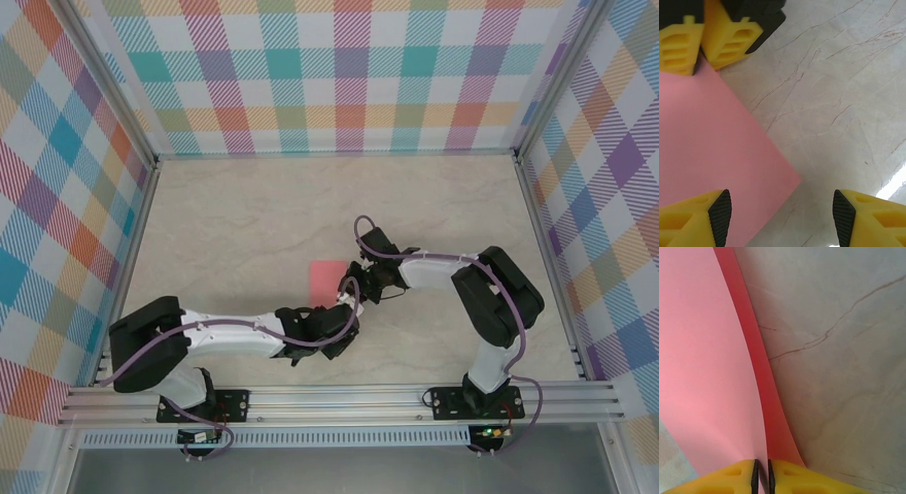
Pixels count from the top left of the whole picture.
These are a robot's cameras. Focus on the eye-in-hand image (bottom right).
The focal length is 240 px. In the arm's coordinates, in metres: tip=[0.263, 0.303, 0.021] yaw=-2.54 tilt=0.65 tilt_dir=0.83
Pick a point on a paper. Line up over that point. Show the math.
Paper: pixel (678, 346)
Where the gripper would land: (762, 471)
Error right in the picture ≈ -0.044 m
Error up in the picture ≈ 0.041 m
Picture right, in the arm's axes = (cos(yaw), sin(yaw)) = (cos(-2.54), sin(-2.54)) = (-0.824, -0.566)
Picture up, in the arm's axes = (-sin(yaw), cos(yaw)) = (0.566, -0.824)
Move = error right · picture right + error up · picture up = -0.044 · (-0.824, -0.566) + 0.041 · (0.566, -0.824) = (0.059, -0.009) m
New position = tip + move = (0.263, 0.303) + (0.059, -0.009) = (0.322, 0.294) m
Length of the move = √(0.059² + (-0.009)²) = 0.060 m
Already lined up (within 0.02 m)? 0.060 ≥ 0.02, so no
